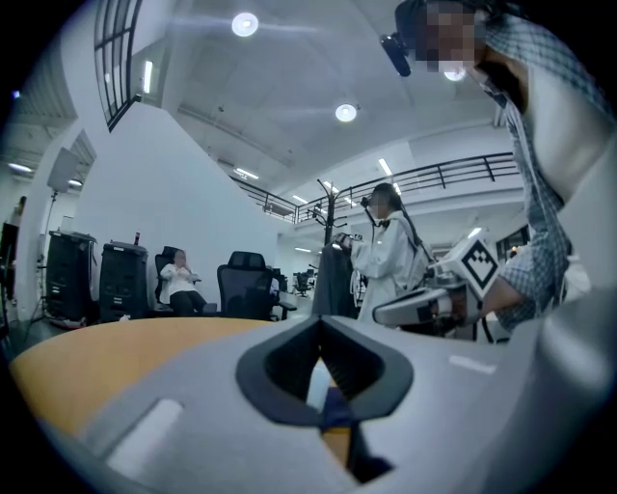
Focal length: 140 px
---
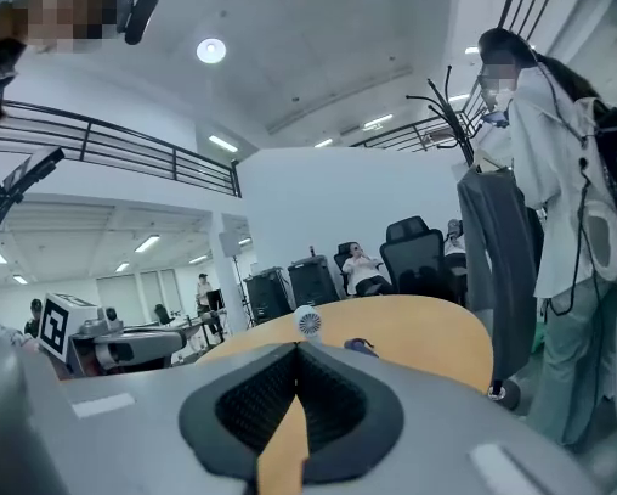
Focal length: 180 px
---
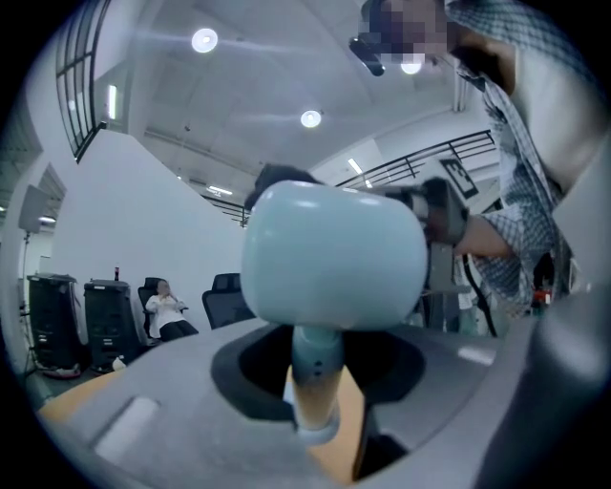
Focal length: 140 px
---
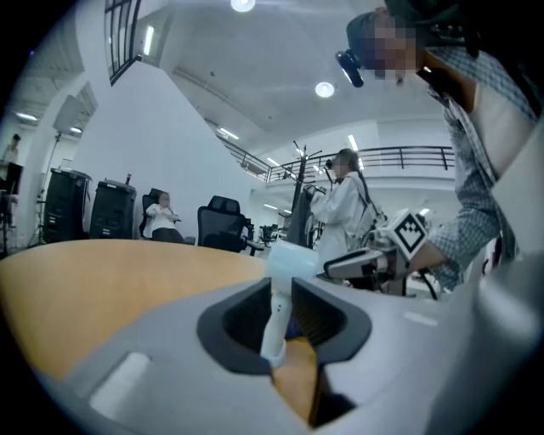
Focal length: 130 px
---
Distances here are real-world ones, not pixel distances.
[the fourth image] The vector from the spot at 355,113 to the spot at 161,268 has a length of 5.03 m.
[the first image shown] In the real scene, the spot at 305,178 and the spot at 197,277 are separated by 4.85 m, point to point.
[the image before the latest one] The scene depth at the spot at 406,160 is 2.77 m.
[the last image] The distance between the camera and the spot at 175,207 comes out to 1.89 m.
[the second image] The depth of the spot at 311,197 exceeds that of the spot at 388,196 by 0.43 m.
